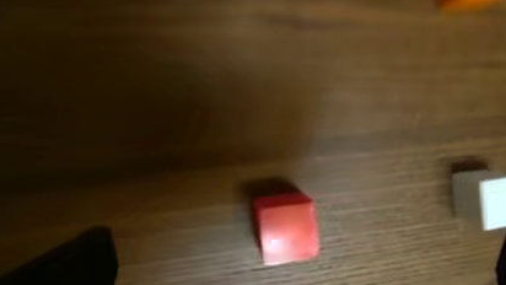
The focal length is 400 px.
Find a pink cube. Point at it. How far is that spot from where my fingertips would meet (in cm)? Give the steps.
Where the fingertips would meet: pixel (303, 255), depth ≈ 9.6 cm
Pink cube: pixel (285, 226), depth ≈ 18.2 cm
Forward = object depth − fingertip depth = 18.2 − 9.6 = 8.6 cm
Right of the fingertips ≈ -0.8 cm
Down from the fingertips ≈ 1.9 cm
Distance = √(forward² + right² + down²) = √(8.6² + (-0.8)² + 1.9²) = 8.8 cm
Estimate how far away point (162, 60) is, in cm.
20.0
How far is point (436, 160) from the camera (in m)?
0.226
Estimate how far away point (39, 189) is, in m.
0.186
